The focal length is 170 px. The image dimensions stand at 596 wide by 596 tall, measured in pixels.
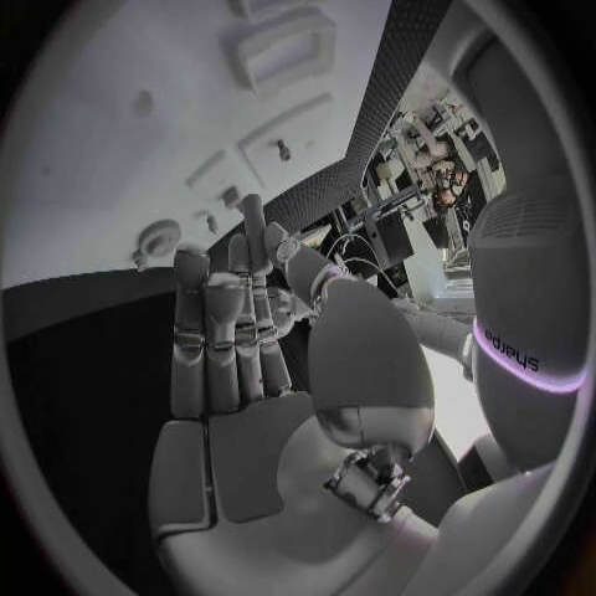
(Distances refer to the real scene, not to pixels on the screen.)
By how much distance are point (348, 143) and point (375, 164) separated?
1032 millimetres

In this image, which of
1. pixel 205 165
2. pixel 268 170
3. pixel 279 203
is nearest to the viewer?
pixel 205 165

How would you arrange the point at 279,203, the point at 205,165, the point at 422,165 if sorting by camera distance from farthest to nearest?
the point at 422,165 > the point at 279,203 > the point at 205,165

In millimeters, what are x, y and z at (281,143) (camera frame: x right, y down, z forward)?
(-14, -141, 160)

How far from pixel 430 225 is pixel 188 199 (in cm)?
310.4

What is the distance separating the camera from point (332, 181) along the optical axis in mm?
364

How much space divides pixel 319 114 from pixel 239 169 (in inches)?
4.29

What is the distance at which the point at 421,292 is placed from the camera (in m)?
2.576

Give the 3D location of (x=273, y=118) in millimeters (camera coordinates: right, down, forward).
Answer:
(-19, -142, 129)

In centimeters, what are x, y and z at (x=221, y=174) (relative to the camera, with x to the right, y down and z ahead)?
(-8.4, -11.4, 16.4)

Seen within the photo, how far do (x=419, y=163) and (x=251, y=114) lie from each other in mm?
2416

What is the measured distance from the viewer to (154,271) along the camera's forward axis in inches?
9.66

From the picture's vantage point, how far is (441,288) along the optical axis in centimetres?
238.5

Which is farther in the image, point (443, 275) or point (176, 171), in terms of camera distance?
point (443, 275)

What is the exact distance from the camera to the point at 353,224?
1.121m

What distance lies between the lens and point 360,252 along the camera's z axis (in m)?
1.211

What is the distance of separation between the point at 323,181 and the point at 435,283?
3.278 metres

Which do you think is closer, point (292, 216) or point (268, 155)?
point (268, 155)

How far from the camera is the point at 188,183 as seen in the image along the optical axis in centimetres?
14.3

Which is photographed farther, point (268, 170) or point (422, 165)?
point (422, 165)

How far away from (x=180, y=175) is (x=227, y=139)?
0.055 meters

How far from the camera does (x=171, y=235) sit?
187mm

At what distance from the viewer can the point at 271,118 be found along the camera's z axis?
0.128 meters
